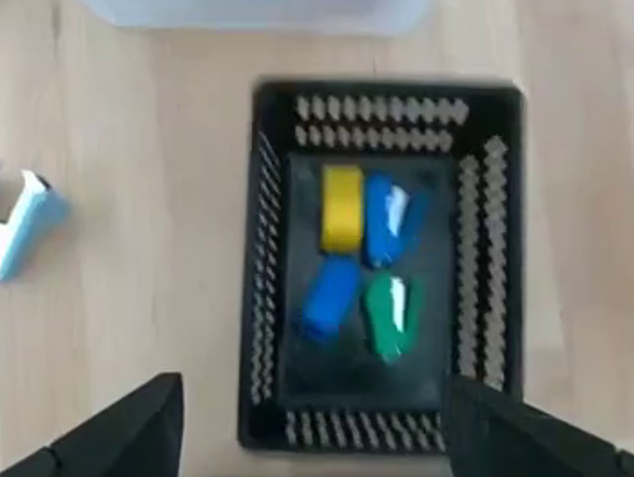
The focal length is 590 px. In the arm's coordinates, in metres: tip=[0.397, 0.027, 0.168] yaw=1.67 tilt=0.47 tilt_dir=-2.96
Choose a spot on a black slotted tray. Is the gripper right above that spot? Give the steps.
Black slotted tray: pixel (328, 401)
Where the gripper would land: (301, 376)
Offset right in the picture ≈ 0.013 m
Offset up in the picture ≈ -0.011 m
Picture right, in the arm's axes = (cos(yaw), sin(yaw)) = (cos(1.67), sin(1.67)) = (-0.099, 0.995)
Picture up, in the arm's axes = (-sin(yaw), cos(yaw)) = (-0.995, -0.099)
Move = offset right * picture right + offset up * picture up = 0.013 * (-0.099, 0.995) + (-0.011) * (-0.995, -0.099) = (0.010, 0.014) m
New position = tip + move = (0.397, 0.027) + (0.010, 0.014) = (0.407, 0.041) m
Length of the move = sqrt(0.010^2 + 0.014^2) = 0.017 m
Lined up (within 0.02 m)? 0.017 < 0.02, so yes
